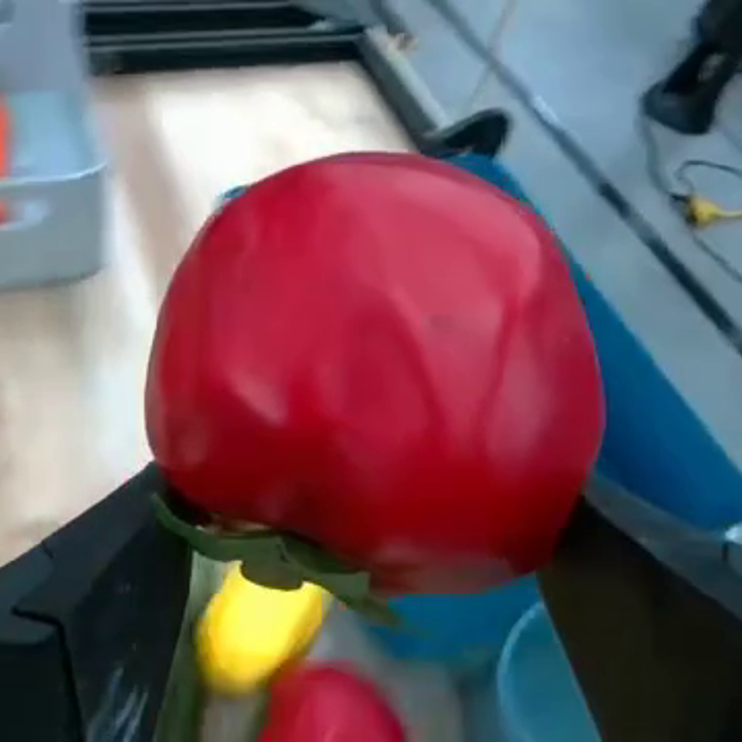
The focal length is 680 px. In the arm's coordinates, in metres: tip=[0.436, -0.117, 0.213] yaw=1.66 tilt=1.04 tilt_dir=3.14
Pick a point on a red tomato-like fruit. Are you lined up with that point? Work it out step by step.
Red tomato-like fruit: pixel (378, 409)
Spot straight below the gripper: (364, 490)
Offset right in the image ~ -0.007 m (measured in the arm's xy plane; from this camera angle, the point appears right of the landing spot)
Offset up in the image ~ -0.008 m (measured in the arm's xy plane; from this camera angle, the point appears above the landing spot)
Image right, in the arm's axes = (cos(yaw), sin(yaw)) = (cos(1.66), sin(1.66)) = (-0.089, 0.996)
Image up, in the arm's axes = (-sin(yaw), cos(yaw)) = (-0.996, -0.089)
Move = offset right * image right + offset up * image up = -0.007 * (-0.089, 0.996) + (-0.008) * (-0.996, -0.089) = (0.009, -0.006) m
Goal = tip + move = (0.436, -0.117) + (0.009, -0.006) = (0.445, -0.123) m
Length of the move = sqrt(0.009**2 + (-0.006)**2) = 0.011 m
Lined up (within 0.02 m)? 0.011 < 0.02, so yes
